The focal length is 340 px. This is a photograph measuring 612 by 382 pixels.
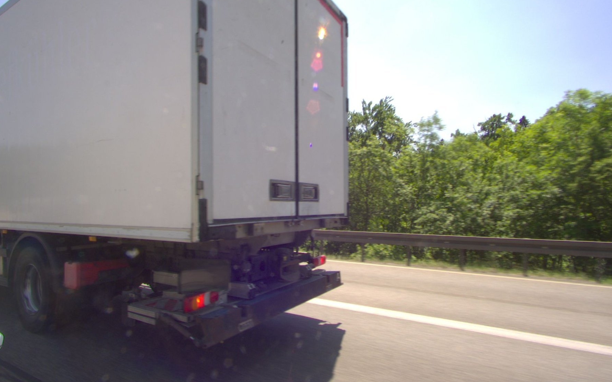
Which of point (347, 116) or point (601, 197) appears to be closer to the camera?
point (347, 116)

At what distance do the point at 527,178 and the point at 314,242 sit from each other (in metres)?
14.2

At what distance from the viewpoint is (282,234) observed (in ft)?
9.36

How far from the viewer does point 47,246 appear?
3.81 metres

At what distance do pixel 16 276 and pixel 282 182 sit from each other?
4112 mm

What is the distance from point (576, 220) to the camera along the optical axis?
14358mm

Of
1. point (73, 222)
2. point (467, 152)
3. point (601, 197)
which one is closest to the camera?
point (73, 222)

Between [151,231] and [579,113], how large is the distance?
60.0 feet

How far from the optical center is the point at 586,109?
587 inches

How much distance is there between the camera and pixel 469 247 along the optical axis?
8.08 metres

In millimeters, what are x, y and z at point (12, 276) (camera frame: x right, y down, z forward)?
(-3823, 1075, 4329)

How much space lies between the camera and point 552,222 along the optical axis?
15.2 m

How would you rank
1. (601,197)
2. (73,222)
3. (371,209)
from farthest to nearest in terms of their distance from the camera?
(371,209) > (601,197) > (73,222)

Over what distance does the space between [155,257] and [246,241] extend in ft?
7.28

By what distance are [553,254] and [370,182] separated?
10.9 meters

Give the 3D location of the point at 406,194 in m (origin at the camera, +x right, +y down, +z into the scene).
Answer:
(5.08, 0.18, 17.18)

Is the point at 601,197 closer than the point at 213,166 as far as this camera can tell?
No

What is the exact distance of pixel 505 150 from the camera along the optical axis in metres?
24.9

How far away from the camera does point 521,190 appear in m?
17.1

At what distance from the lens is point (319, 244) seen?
3.81m

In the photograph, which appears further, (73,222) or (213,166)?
(73,222)

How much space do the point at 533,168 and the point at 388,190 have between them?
6777 mm

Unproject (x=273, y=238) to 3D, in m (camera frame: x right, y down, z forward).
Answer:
(-0.27, 0.38, 2.80)
